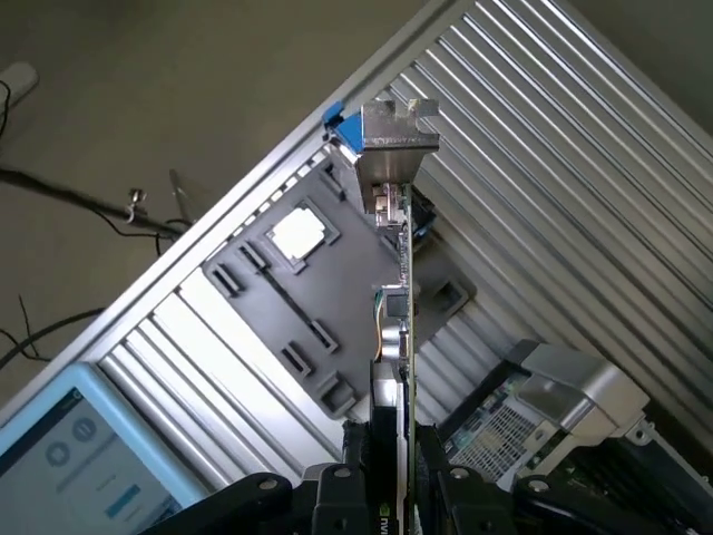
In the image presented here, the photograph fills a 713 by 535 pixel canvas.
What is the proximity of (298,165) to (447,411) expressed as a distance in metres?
0.31

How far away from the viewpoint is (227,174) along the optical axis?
4.318 ft

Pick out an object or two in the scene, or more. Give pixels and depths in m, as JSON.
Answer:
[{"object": "floor", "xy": [167, 66], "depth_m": 1.359}]

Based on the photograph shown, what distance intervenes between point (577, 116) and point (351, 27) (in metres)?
1.08

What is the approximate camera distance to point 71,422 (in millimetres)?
428

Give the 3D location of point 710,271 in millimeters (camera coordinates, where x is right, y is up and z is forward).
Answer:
(390, 2, 477)

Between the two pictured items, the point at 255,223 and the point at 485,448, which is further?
the point at 255,223

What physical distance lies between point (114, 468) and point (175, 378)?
0.326 feet

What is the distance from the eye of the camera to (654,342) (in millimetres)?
472

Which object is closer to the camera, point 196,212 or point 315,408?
point 315,408

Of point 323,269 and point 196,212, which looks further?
point 196,212

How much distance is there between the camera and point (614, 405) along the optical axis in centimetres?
29.7

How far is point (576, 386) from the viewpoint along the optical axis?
1.018 feet

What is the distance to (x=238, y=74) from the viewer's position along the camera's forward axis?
1351 mm

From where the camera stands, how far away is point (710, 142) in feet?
1.59

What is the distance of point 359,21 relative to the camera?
1357 mm

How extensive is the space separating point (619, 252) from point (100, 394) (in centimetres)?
56.1

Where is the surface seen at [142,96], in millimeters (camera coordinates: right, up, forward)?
(-665, 549, 1353)
